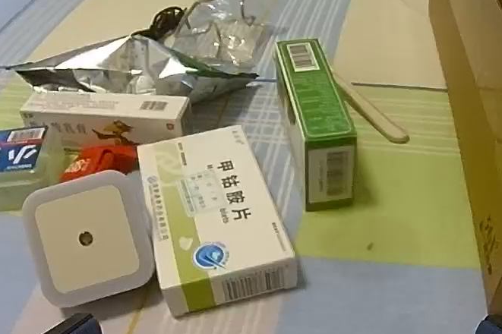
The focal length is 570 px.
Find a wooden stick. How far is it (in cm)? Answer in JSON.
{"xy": [374, 114], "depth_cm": 41.2}
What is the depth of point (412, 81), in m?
0.441
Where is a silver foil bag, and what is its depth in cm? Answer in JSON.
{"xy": [139, 68], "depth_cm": 41.5}
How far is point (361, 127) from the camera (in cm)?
40.3
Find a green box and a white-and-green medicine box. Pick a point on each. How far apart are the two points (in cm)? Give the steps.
Green box: at (317, 121), depth ~ 32.2 cm
White-and-green medicine box: at (219, 216), depth ~ 31.3 cm
Offset in the image plane ~ 7.6 cm
Depth offset = 32.2 - 31.3 = 0.9 cm
Straight-line distance = sqrt(offset in the image plane**2 + depth offset**2) = sqrt(7.6**2 + 0.9**2) = 7.7 cm
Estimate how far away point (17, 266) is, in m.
0.321
